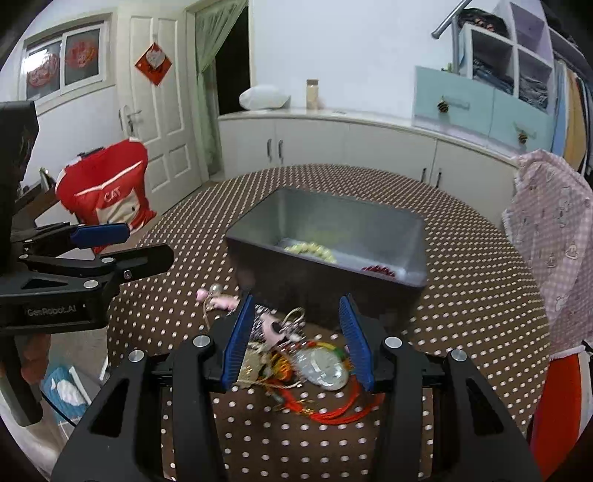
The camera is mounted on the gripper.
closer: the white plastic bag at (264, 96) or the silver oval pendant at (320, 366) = silver oval pendant
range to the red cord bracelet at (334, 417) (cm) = 11.2
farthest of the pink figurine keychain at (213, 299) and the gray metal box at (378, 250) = gray metal box
